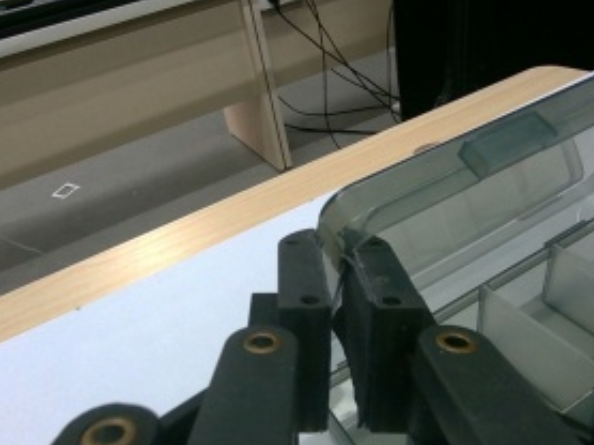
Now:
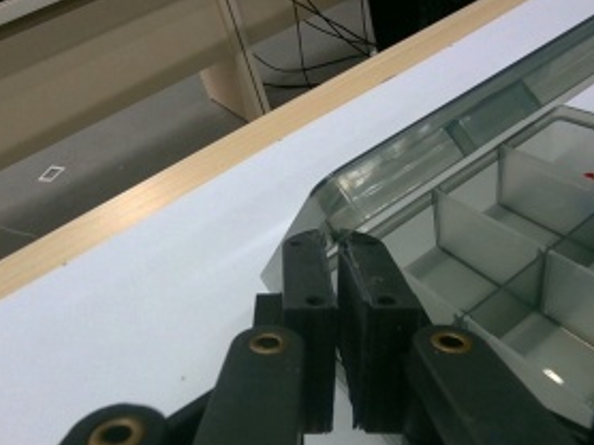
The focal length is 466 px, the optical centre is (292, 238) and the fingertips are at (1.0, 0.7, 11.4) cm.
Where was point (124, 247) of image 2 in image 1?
[142, 298]
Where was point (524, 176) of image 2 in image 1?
[572, 277]
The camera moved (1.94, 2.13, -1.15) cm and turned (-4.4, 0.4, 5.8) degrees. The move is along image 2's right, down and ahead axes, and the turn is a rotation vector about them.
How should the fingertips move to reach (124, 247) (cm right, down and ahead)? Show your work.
Match in image 1: (142, 298)
Lens distortion: small
Without the rotation = (142, 298) rotated by (4.4, -0.4, -5.8) degrees = (145, 277)
Shift in y = 277 - 247 = 30 px
Pixels from centre = 277 - 238 = 39 px
Depth = (focal length * move down - pixels from centre * move ahead) / shift = (466 * 2.13 - 39 * (-1.15)) / 30 = (992.58 - (-44.85)) / 30 = 1037.43 / 30 = 34.6 cm
Right of the camera = (x - centre x) * depth / focal length = (124 - 292) * 34.6 / 466 = -12.5 cm
Down from the camera = (y - centre y) * depth / focal length = (247 - 238) * 34.6 / 466 = 0.7 cm
From the fingertips = (right, down, depth) - fingertips = (-12.5, 0.7, 34.6) - (1.0, 0.7, 11.4) = (-13.5, 0.0, 23.2) cm
Would the fingertips close on that exact spot? no
